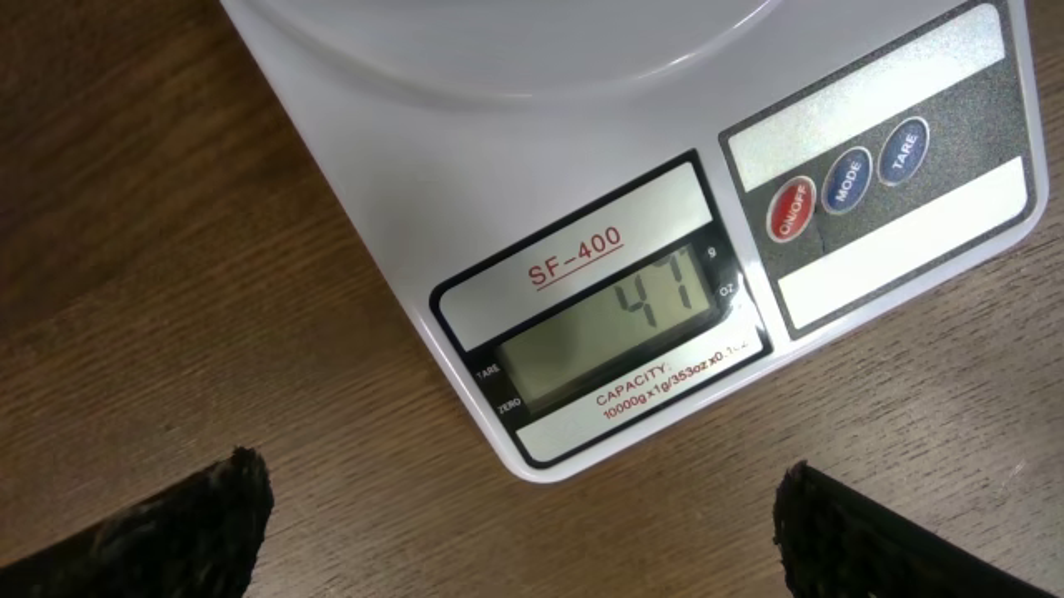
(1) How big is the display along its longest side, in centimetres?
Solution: 5.2
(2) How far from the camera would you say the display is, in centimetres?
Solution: 12.8
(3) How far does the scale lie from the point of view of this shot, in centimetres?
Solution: 12.0
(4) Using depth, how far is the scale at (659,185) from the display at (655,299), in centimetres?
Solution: 2.7
